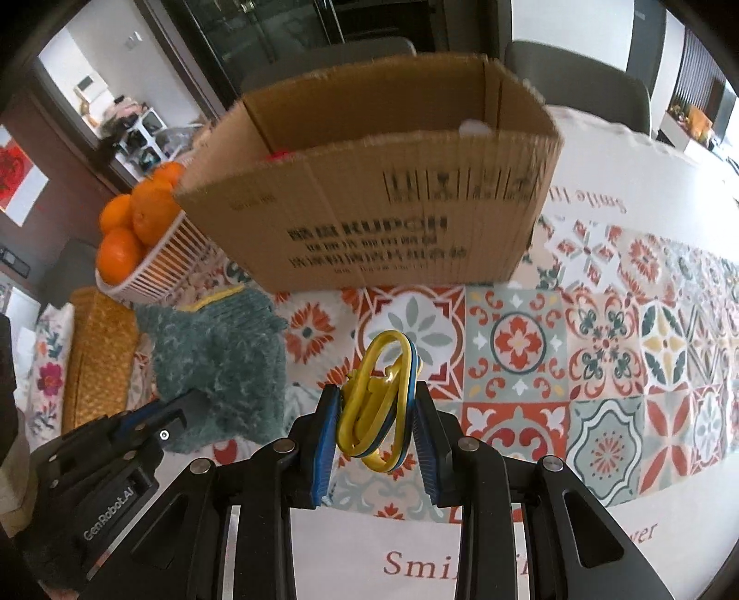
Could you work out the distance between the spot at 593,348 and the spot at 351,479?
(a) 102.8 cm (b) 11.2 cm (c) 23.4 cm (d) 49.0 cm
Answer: (c) 23.4 cm
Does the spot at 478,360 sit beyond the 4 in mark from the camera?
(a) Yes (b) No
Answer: (a) Yes
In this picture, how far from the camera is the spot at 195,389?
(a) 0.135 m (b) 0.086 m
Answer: (a) 0.135 m
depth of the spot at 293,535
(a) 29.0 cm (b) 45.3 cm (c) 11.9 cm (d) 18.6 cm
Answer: (d) 18.6 cm
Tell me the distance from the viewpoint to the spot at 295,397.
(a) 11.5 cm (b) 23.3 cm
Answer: (b) 23.3 cm
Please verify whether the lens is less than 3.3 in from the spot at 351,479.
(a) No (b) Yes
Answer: (a) No
